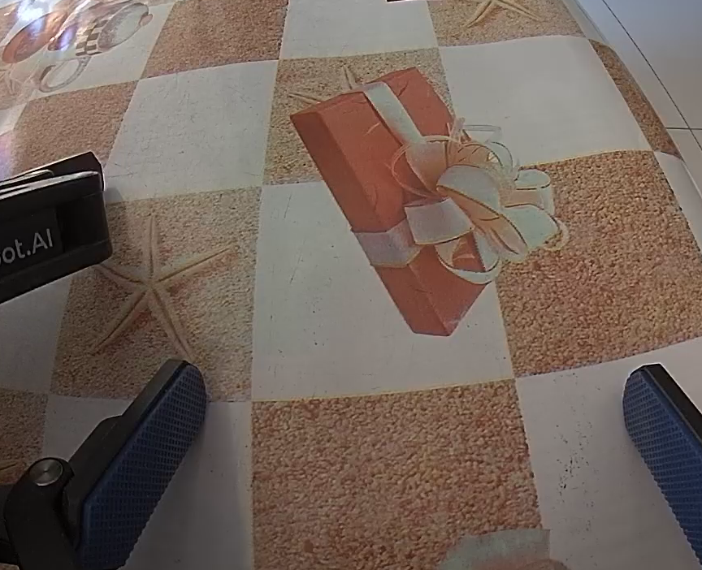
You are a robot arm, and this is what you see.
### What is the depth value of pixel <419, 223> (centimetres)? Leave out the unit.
13.6

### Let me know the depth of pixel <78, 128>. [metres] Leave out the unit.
0.174

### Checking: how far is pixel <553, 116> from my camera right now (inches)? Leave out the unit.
5.9

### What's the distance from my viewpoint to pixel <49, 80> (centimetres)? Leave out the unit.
19.4

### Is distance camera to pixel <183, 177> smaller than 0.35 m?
Yes.

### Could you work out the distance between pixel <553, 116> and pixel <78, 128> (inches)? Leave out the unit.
7.1

